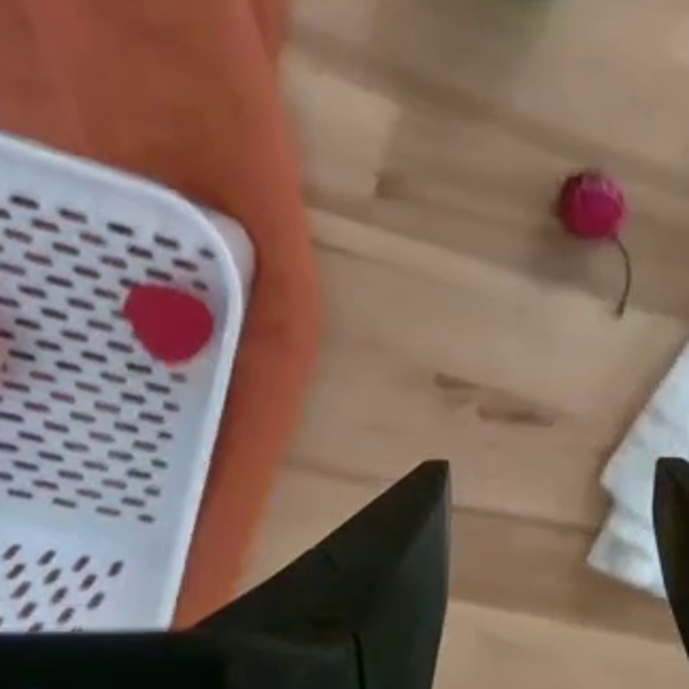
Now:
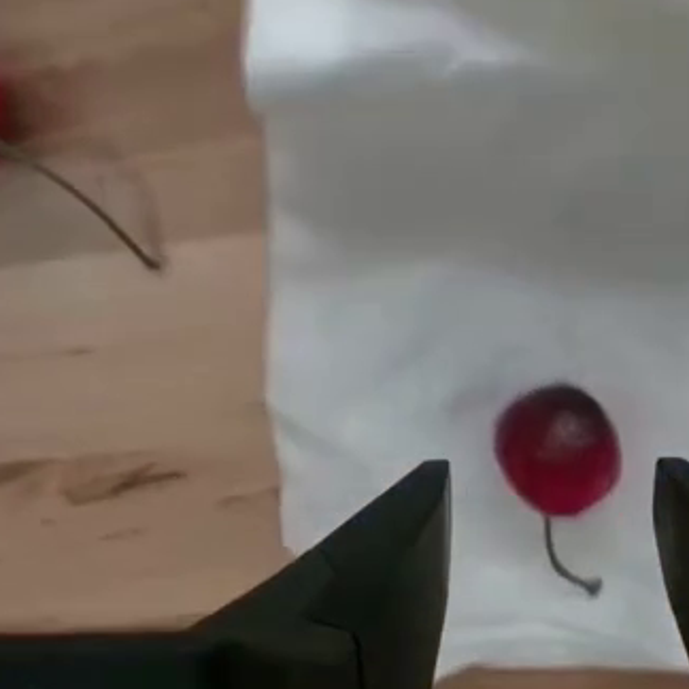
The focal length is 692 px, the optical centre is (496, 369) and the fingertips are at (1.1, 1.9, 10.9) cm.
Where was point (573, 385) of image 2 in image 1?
out of view
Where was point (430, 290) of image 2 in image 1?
out of view
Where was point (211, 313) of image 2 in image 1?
[628, 347]
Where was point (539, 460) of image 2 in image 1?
out of view
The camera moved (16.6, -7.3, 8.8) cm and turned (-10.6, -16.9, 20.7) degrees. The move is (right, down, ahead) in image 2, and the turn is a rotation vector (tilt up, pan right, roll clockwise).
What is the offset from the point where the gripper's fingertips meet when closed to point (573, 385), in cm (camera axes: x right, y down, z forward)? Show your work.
In image 1: out of view, so can't triangulate
Depth by eye ~ 13.3 cm
Right of the camera = (x - centre x) * depth / focal length = (573 - 496) * 13.3 / 692 = 1.5 cm
Down from the camera = (y - centre y) * depth / focal length = (385 - 369) * 13.3 / 692 = 0.3 cm
Offset = (right, down, depth) - fingertips = (1.5, 0.3, 13.3) - (1.1, 1.9, 10.9) = (0.4, -1.6, 2.4) cm
Between the fingers? no
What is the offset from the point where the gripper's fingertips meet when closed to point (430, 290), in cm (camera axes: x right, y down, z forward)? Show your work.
In image 1: out of view, so can't triangulate
Depth by eye ~ 12.4 cm
Right of the camera = (x - centre x) * depth / focal length = (430 - 496) * 12.4 / 692 = -1.2 cm
Down from the camera = (y - centre y) * depth / focal length = (290 - 369) * 12.4 / 692 = -1.4 cm
Offset = (right, down, depth) - fingertips = (-1.2, -1.4, 12.4) - (1.1, 1.9, 10.9) = (-2.3, -3.3, 1.5) cm
Between the fingers? no
